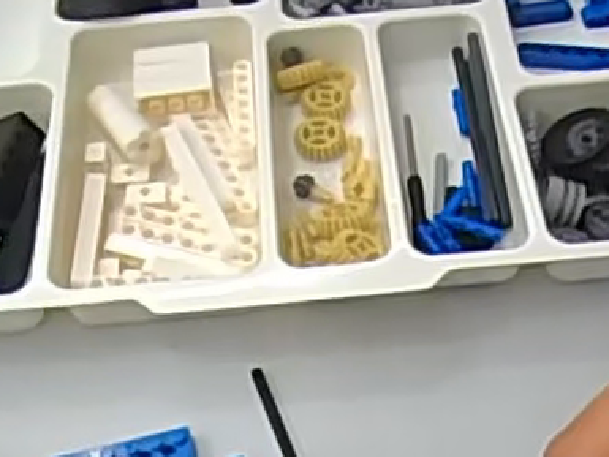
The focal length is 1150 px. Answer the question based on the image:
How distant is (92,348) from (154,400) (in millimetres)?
31

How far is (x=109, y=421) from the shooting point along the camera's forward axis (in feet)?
1.32

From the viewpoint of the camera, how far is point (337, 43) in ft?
1.57

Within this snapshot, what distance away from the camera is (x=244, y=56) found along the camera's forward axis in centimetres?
49.1

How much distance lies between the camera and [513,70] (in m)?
0.45

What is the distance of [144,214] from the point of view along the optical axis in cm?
44.6

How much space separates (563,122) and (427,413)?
0.13 meters

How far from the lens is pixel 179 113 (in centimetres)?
47.5

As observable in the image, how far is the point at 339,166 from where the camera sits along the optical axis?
1.471ft

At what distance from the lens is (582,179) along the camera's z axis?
43.3 cm

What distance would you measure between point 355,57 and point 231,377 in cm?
15.1

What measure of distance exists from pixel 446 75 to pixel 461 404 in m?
0.15

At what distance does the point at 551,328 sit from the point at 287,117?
13.8 centimetres

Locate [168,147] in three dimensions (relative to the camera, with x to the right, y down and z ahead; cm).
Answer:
(-5.4, -3.2, 45.6)

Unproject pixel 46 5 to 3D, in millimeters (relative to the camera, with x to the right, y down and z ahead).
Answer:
(-111, -96, 494)

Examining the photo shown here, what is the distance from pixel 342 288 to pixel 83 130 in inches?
6.00

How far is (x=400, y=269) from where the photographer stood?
1.292 ft

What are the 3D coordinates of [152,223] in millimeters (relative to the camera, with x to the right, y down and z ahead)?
(-58, -2, 443)
